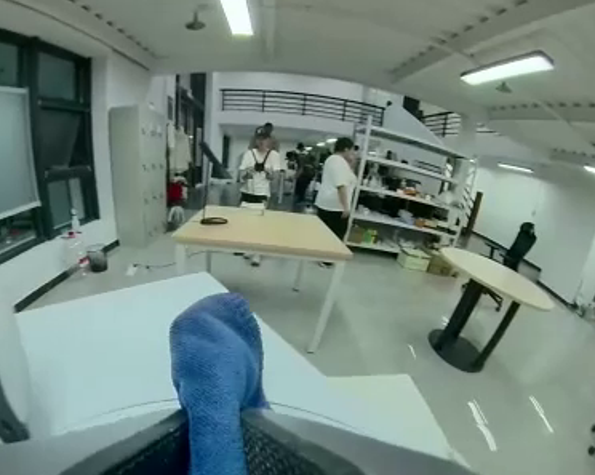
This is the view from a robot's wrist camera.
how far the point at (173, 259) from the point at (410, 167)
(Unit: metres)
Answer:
3.588 m
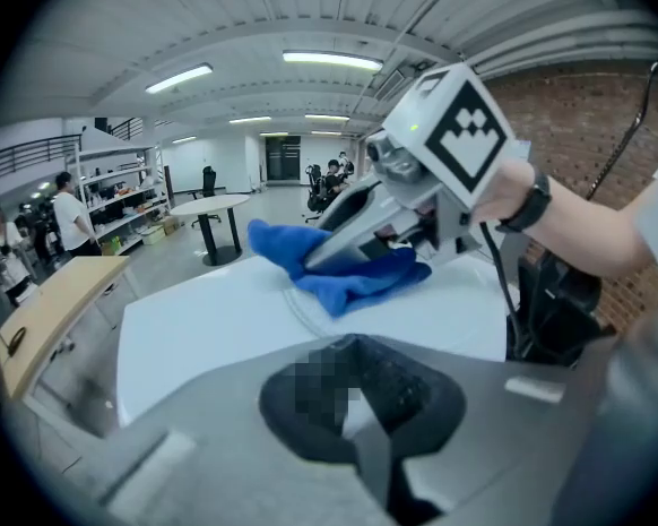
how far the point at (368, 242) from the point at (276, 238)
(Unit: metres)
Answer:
0.076 m
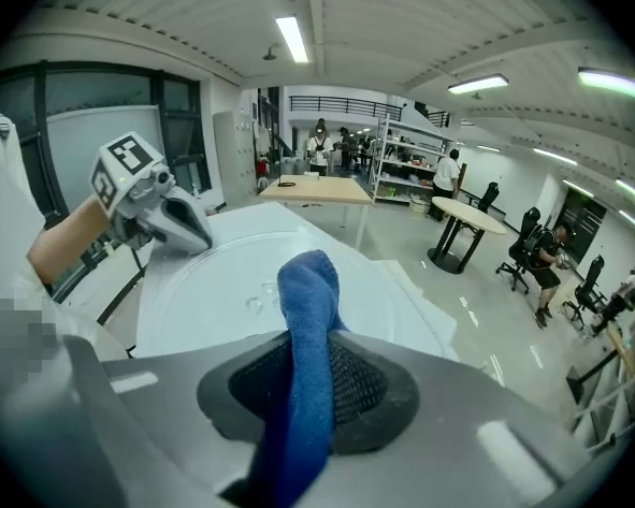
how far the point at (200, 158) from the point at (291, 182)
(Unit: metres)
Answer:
2.279 m
